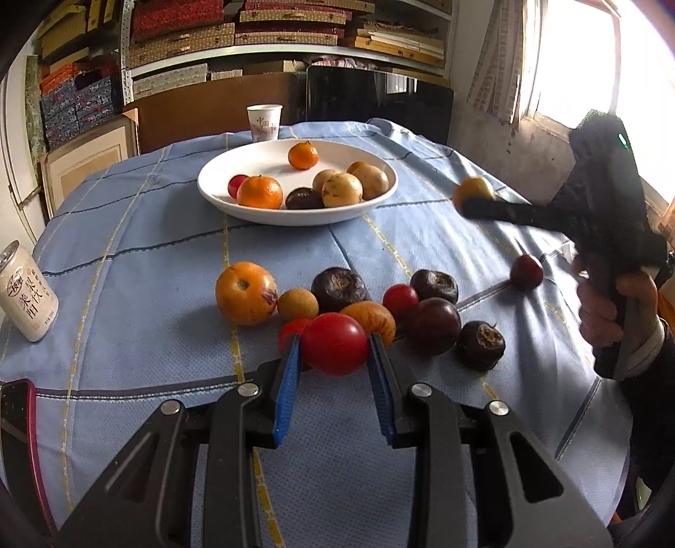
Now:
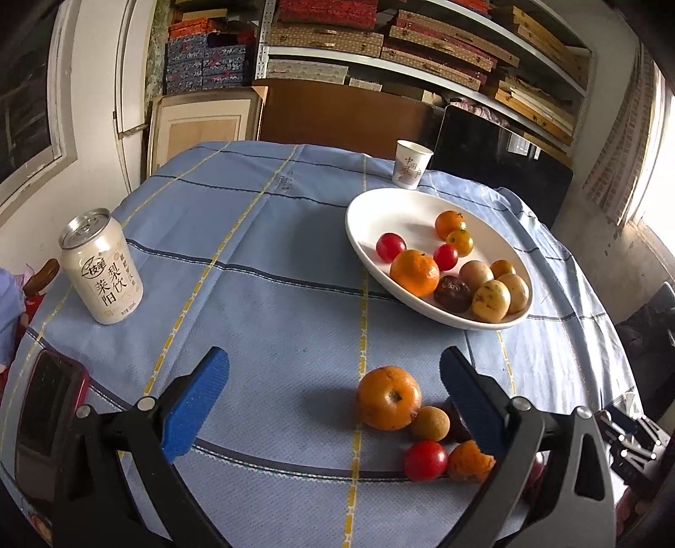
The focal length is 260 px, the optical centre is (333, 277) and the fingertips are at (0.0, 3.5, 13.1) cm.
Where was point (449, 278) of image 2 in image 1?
[297, 190]
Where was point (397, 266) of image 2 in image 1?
[240, 195]
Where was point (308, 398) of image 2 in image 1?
[185, 322]
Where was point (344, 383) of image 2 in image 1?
[214, 300]
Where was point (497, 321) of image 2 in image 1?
[350, 204]
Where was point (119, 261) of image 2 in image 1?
[32, 276]
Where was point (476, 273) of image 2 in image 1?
[322, 176]
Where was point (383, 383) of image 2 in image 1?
[228, 276]
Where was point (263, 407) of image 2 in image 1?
[152, 342]
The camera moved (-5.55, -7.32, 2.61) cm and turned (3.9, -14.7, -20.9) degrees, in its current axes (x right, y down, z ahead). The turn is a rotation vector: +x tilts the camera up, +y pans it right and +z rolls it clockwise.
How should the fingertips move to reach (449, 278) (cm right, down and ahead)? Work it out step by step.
In image 1: (297, 190)
Lens distortion: too large to triangulate
Depth by eye ~ 24.5 cm
Right of the camera ~ 11.7 cm
Down from the camera ~ 0.1 cm
Offset = (right, down, depth) - fingertips = (11.7, 0.1, 24.5) - (0.0, 3.5, 13.1) = (11.7, -3.4, 11.4) cm
Between the fingers? no
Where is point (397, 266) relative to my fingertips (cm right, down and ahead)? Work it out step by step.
In image 1: (240, 195)
Lens distortion: too large to triangulate
Depth by eye ~ 22.8 cm
Right of the camera = (x - centre x) * depth / focal length = (397 - 333) * 22.8 / 260 = 5.6 cm
Down from the camera = (y - centre y) * depth / focal length = (266 - 277) * 22.8 / 260 = -1.0 cm
Offset = (right, down, depth) - fingertips = (5.6, -1.0, 22.8) - (0.0, 3.5, 13.1) = (5.6, -4.5, 9.7) cm
Between the fingers? no
